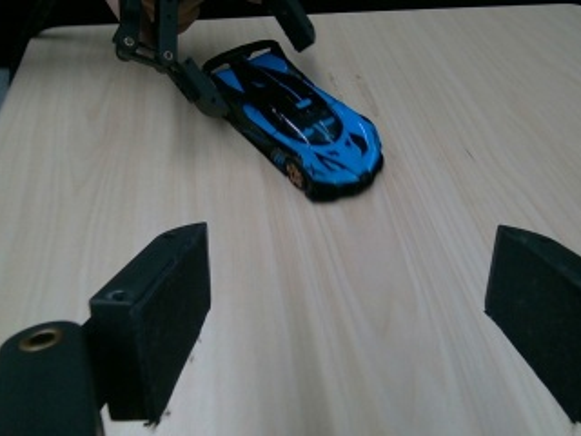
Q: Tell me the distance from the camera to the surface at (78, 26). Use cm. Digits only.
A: 39.1
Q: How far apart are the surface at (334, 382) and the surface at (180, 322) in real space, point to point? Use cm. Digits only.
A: 13.7
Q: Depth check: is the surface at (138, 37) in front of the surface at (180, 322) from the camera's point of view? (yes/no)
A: no
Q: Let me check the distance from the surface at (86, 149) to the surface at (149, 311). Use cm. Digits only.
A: 26.3
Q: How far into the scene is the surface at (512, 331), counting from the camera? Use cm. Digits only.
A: 8.6
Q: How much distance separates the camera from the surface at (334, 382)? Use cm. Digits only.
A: 19.1
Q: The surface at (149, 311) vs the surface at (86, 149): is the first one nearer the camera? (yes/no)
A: yes
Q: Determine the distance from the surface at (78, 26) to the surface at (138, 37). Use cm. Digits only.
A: 20.2
